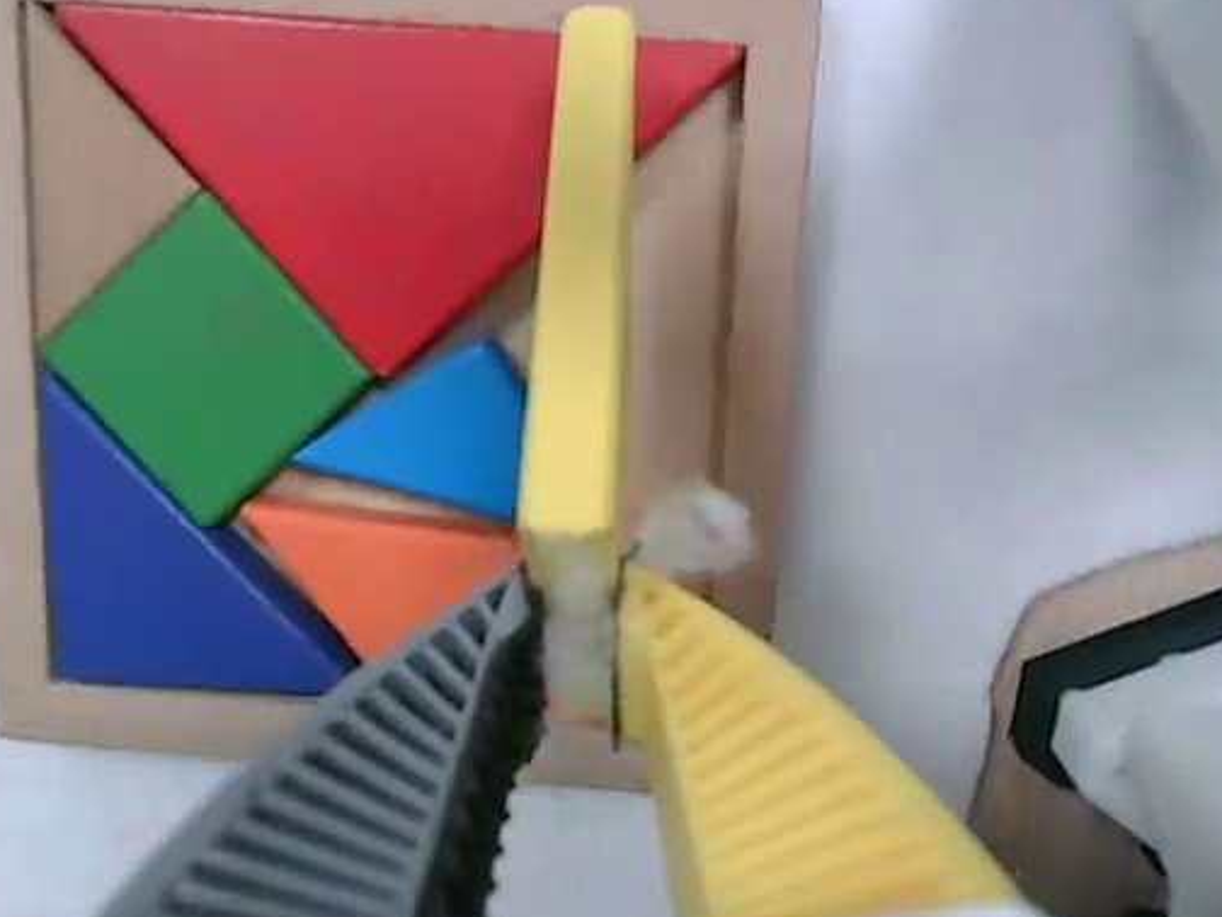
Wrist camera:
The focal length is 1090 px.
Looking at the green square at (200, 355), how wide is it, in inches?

1.4 inches

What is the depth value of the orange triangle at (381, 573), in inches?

6.4 inches

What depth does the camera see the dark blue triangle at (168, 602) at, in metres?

0.165 metres

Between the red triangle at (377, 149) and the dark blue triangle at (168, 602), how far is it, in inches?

2.9 inches

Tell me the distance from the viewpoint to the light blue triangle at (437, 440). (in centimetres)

15.8 centimetres

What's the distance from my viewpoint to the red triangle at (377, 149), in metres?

0.152 metres

